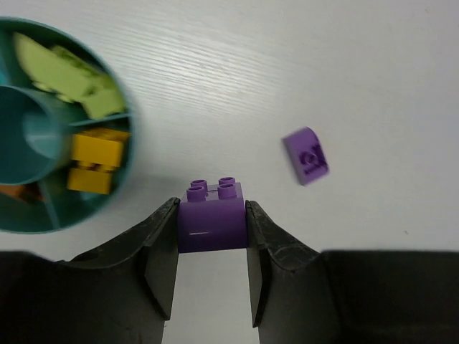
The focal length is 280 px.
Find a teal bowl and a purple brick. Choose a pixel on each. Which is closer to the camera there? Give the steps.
Teal bowl: pixel (40, 123), depth: about 25.2 cm
Purple brick: pixel (302, 143), depth: about 31.4 cm
Depths: 25.2 < 31.4
Closer: teal bowl
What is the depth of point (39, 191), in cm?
23.9
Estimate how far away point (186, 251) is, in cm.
13.7
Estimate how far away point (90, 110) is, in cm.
21.9
